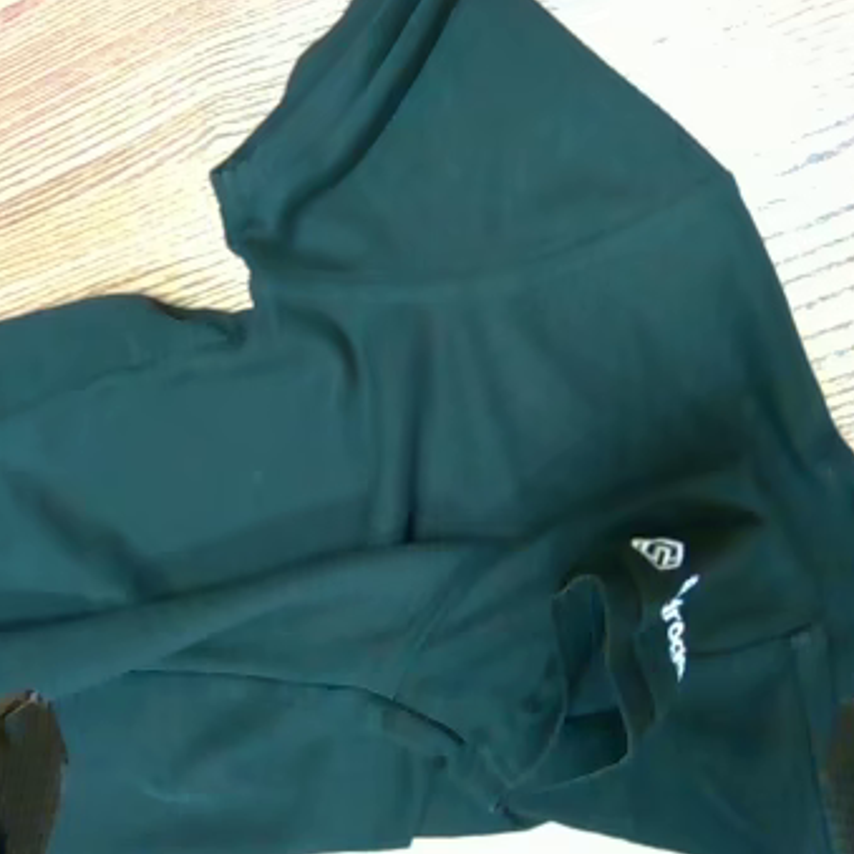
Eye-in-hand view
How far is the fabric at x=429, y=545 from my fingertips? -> 0.255 meters.
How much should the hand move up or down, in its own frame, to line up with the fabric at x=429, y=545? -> 0.116 meters down.
